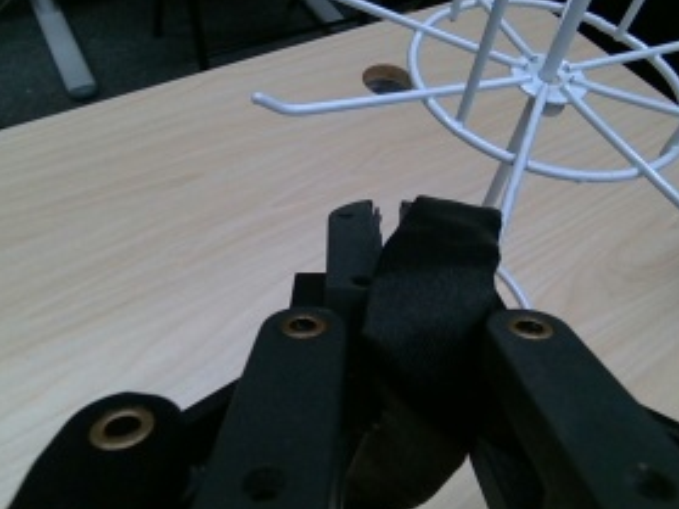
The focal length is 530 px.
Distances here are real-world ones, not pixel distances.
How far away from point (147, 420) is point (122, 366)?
286 mm

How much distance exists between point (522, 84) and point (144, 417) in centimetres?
16.9

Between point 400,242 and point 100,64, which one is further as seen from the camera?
point 100,64

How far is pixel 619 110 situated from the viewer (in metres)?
0.507

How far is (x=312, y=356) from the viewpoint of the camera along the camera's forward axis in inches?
2.84

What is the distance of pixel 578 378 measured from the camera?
67 mm

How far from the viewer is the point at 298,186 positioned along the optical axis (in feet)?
1.367

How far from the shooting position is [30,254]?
36.1 cm

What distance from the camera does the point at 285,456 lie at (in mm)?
55

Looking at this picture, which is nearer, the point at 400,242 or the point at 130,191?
the point at 400,242

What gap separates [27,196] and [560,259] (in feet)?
1.311

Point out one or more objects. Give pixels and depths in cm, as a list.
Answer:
- black strap [431,310]: 8.7 cm

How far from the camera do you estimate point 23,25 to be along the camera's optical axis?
1.488m

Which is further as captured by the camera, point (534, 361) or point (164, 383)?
point (164, 383)

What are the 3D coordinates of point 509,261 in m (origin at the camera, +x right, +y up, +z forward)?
(0.128, -0.005, 0.393)

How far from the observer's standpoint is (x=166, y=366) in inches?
12.83

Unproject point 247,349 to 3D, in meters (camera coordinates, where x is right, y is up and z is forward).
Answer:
(-0.058, -0.060, 0.336)

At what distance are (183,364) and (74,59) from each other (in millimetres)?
1329
